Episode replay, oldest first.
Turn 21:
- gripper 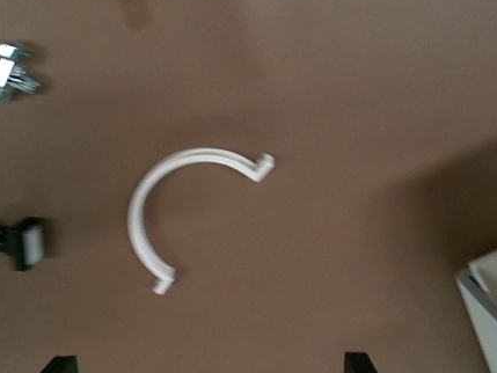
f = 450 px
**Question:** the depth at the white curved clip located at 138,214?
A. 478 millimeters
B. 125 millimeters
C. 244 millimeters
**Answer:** A

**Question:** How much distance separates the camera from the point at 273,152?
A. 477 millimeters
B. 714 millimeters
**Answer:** A

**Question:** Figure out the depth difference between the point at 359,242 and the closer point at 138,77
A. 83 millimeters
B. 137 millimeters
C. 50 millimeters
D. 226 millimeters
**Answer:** A

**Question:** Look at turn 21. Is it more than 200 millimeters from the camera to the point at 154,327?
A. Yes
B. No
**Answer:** A

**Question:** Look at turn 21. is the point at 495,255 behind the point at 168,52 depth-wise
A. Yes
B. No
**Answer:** A

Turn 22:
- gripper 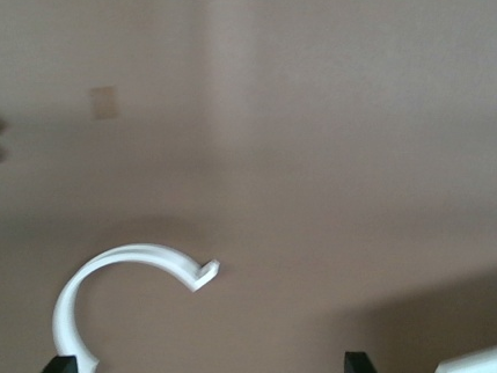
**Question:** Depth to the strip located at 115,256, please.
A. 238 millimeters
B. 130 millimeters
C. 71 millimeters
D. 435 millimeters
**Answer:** D

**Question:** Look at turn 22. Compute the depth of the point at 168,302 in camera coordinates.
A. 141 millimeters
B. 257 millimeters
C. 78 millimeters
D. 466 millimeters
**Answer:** D

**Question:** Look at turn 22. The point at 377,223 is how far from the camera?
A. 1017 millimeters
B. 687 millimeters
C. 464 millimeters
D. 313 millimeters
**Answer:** C

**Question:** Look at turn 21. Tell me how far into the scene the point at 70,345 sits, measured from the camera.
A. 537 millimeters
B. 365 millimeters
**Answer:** A

